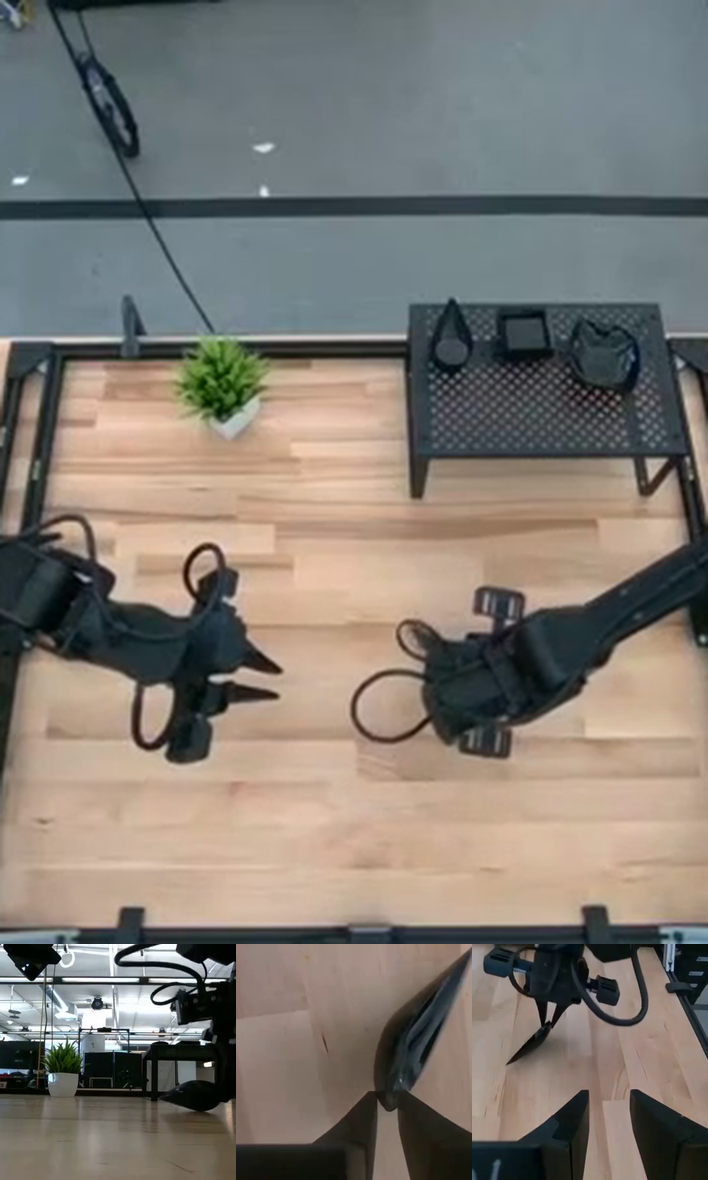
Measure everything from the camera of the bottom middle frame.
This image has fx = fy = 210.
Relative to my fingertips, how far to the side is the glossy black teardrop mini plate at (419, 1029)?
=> 1.4 cm right
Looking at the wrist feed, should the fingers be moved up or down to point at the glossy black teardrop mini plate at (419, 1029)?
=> up
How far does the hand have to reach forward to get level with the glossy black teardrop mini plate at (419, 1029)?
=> 0.9 cm
